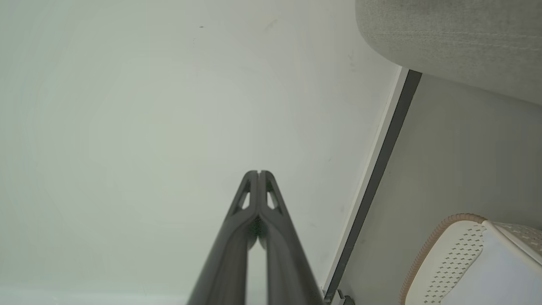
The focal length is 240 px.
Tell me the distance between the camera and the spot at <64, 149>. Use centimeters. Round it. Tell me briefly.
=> I'd estimate 65 cm.
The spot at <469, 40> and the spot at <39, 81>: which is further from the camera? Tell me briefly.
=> It would be the spot at <39, 81>.
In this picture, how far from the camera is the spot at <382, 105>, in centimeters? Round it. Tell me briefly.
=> Its depth is about 69 cm.
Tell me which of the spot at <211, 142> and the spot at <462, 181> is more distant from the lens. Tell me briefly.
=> The spot at <211, 142> is farther.
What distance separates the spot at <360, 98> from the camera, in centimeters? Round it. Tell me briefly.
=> The depth is 67 cm.
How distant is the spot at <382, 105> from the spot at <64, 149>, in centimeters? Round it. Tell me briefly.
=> Roughly 92 cm in a straight line.
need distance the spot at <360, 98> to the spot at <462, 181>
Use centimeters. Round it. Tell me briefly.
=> Around 31 cm.
